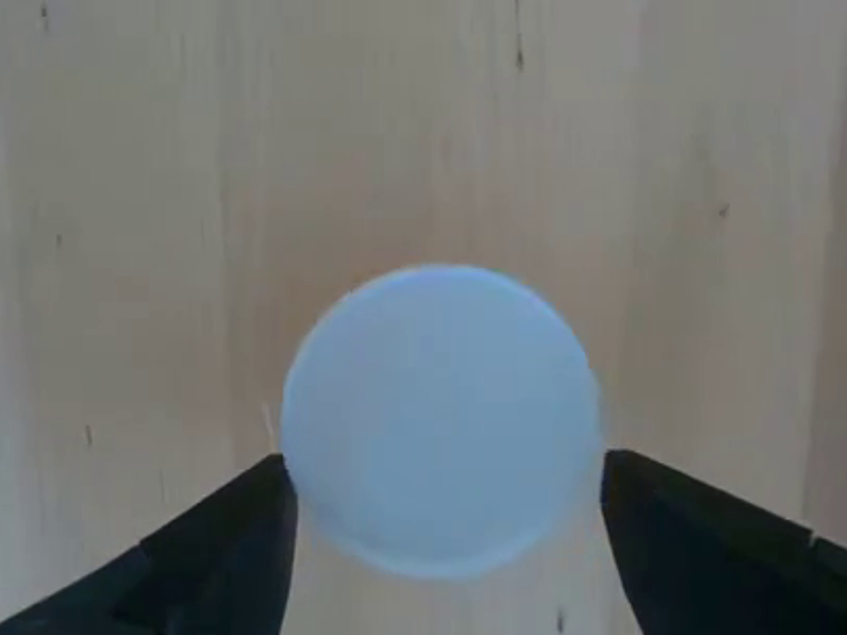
Check whether the width of the white cap is under 4 in. Return JSON. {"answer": true}
How far away from the viewer does the white cap sit? Report lengths in inches. No need to be exact. Return JSON. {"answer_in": 4}
